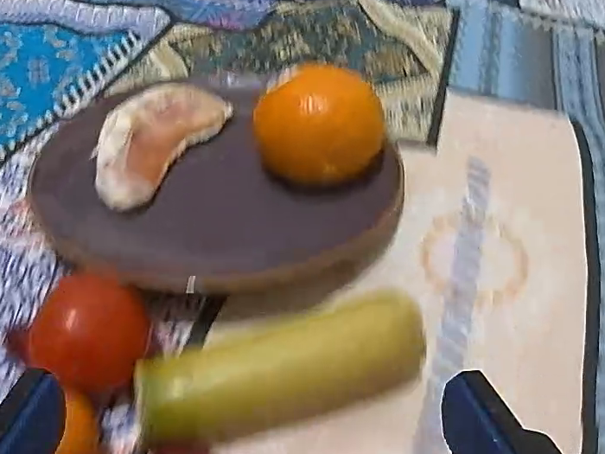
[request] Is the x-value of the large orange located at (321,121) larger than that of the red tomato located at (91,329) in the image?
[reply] Yes.
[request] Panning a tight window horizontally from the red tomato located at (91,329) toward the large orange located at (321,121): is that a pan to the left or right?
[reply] Right.
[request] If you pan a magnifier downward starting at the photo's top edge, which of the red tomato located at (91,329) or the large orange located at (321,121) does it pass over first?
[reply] The large orange.
